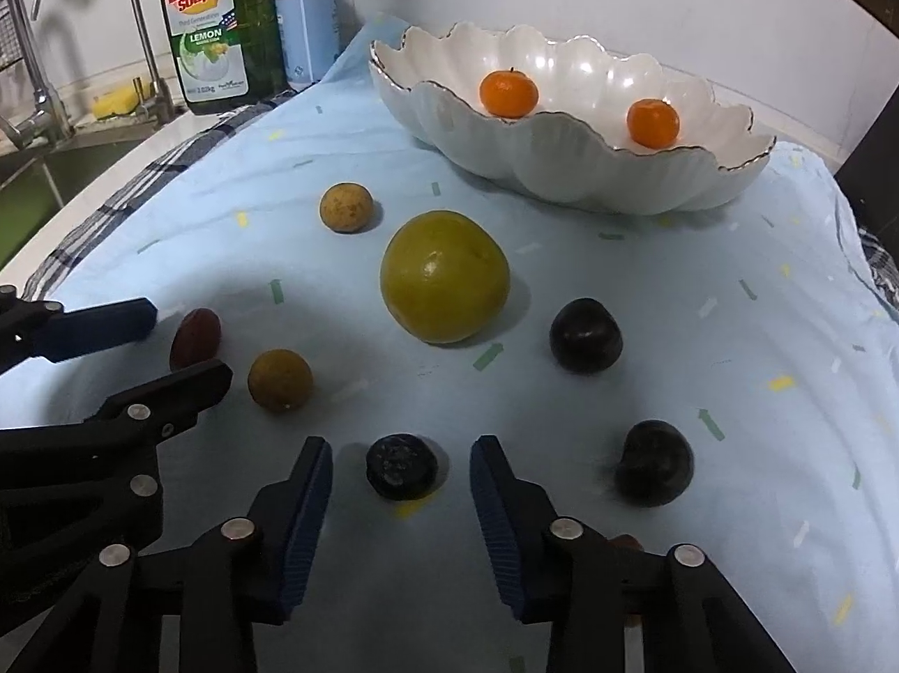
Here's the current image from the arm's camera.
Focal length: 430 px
Q1. How wide is the yellow fruit @ x=443, y=274, for grasping purposes, in m? Leave out the unit.
A1. 0.046

Q2. In this image, which is closer: the light blue cloth or the black round fruit @ x=656, y=466?
A2. black round fruit

Q3. Which is the more distant of the bowl and the yellow fruit @ x=443, y=274?
A3. bowl

